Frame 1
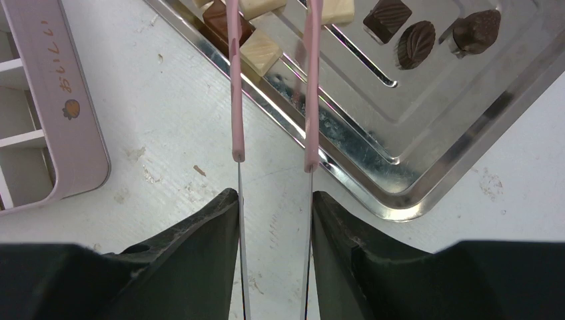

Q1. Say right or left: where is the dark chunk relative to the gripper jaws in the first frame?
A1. right

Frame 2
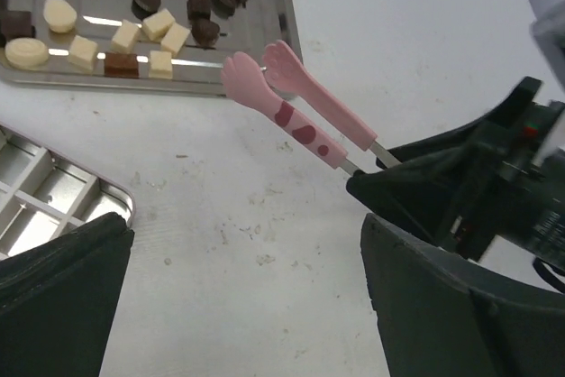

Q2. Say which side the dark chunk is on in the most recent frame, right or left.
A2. left

